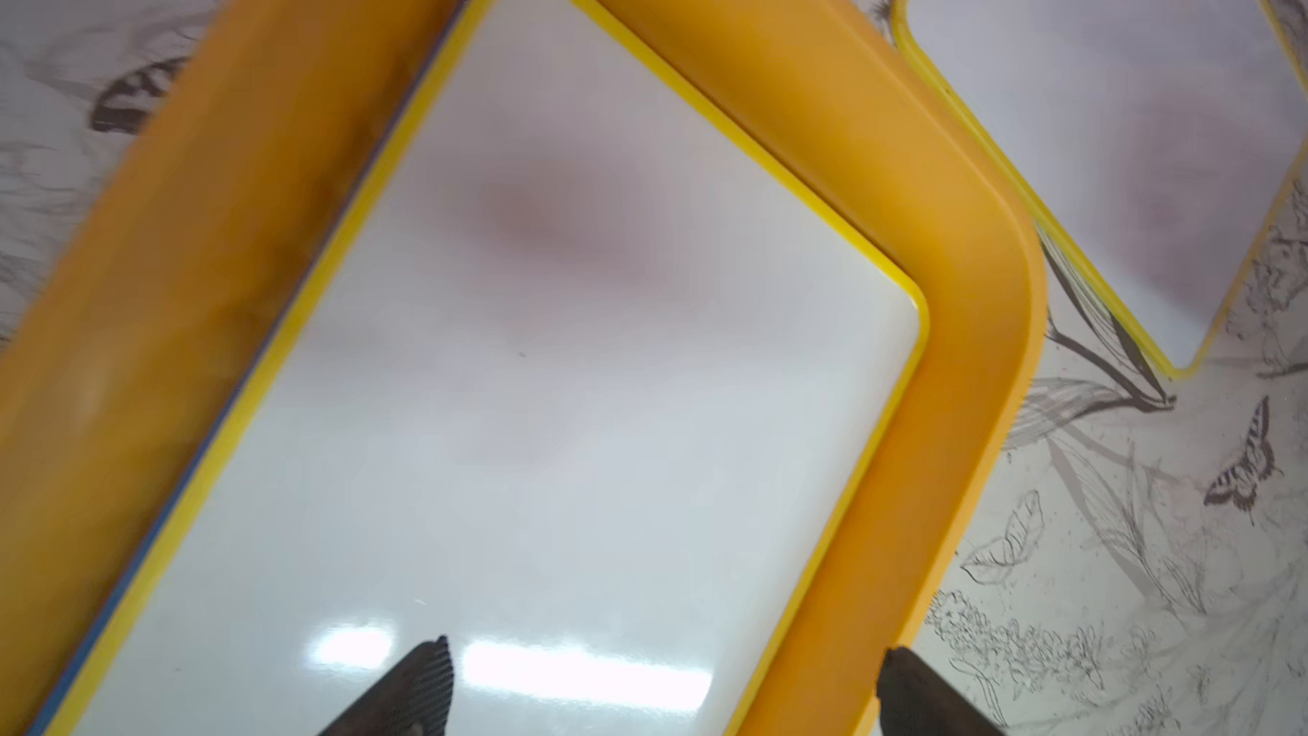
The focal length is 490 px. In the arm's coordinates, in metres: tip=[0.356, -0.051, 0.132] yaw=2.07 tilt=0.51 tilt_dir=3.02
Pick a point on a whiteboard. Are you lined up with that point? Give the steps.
Whiteboard: at (597, 358)
Where the gripper would land: (584, 514)
Error right in the image ≈ 0.005 m
Error up in the image ≈ 0.060 m
Image right, in the arm's axes = (cos(yaw), sin(yaw)) = (cos(2.07), sin(2.07)) = (-0.479, 0.878)
Image up, in the arm's axes = (-sin(yaw), cos(yaw)) = (-0.878, -0.479)
Move = error right * image right + error up * image up = 0.005 * (-0.479, 0.878) + 0.060 * (-0.878, -0.479) = (-0.055, -0.024) m
New position = tip + move = (0.356, -0.051) + (-0.055, -0.024) = (0.301, -0.075) m
Length of the move = sqrt((-0.055)^2 + (-0.024)^2) = 0.060 m
Lined up (within 0.02 m)? 0.060 >= 0.02, so no
